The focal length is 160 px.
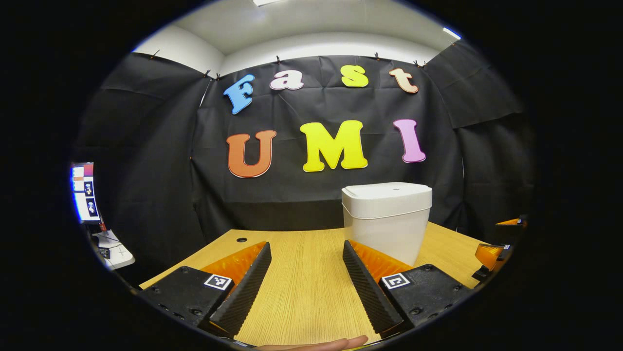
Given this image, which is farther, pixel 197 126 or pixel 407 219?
pixel 197 126

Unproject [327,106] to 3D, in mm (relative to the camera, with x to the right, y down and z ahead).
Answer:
(103, -483, 810)

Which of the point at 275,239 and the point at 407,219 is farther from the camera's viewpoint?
the point at 275,239

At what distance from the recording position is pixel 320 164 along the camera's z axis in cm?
79.9

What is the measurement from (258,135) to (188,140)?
0.47 m

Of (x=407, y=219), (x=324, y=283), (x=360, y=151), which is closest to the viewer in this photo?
(x=407, y=219)

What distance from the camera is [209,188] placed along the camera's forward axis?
769 millimetres

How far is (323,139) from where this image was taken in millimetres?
806

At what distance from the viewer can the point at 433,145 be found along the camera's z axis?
71.4 centimetres

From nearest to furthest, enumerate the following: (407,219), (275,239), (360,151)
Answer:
(407,219)
(275,239)
(360,151)

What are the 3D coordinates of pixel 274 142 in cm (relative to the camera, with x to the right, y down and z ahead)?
(-19.5, -22.9, 80.9)

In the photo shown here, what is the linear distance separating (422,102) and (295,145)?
91.5 cm

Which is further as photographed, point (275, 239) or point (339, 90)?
point (339, 90)

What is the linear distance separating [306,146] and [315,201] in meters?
0.32

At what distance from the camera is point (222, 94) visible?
809 mm

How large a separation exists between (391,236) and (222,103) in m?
1.17

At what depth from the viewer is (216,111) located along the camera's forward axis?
2.623ft

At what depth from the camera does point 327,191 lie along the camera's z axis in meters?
0.78

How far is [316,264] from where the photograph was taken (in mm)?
428

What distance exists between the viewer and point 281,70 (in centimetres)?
82.0

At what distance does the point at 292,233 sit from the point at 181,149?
842 mm

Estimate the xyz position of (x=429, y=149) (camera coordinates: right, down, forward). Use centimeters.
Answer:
(73.4, -20.4, 73.3)

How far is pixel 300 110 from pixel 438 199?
1.03m
